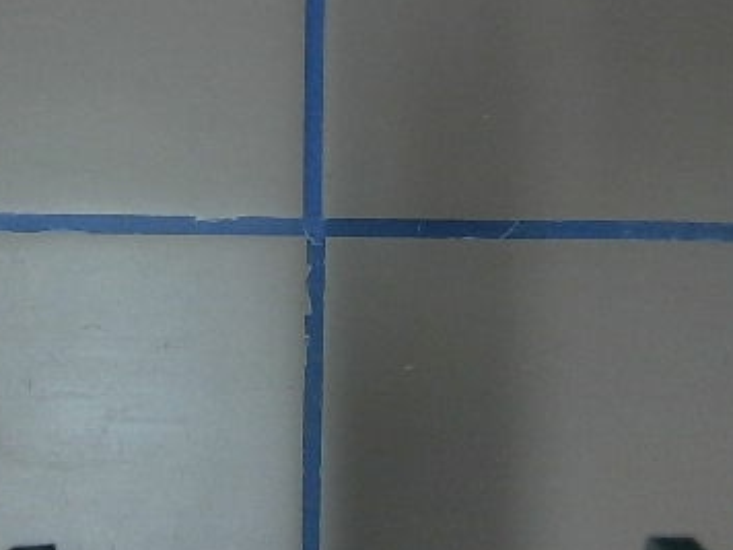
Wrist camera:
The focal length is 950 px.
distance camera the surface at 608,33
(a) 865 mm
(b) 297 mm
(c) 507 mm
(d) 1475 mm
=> c
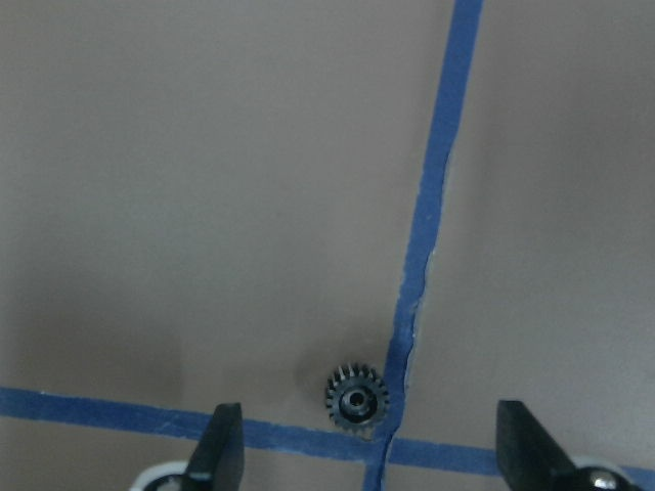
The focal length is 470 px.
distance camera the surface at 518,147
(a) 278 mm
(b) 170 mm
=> b
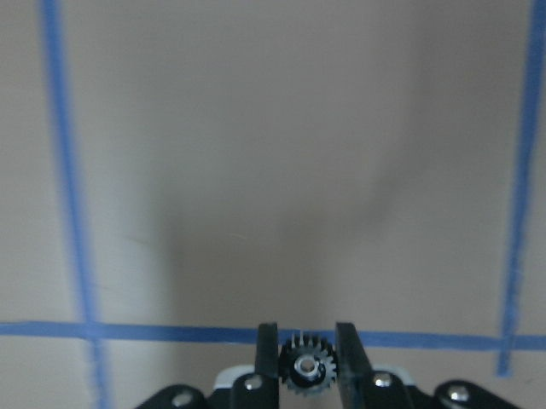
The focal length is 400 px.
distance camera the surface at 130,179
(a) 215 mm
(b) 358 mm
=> a
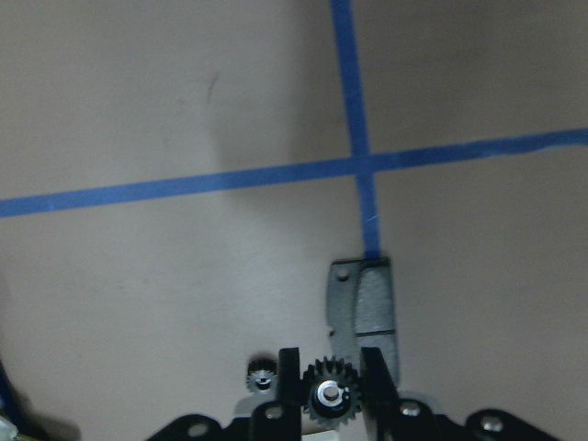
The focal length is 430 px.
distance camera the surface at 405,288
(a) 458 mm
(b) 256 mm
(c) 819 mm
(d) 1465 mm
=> b
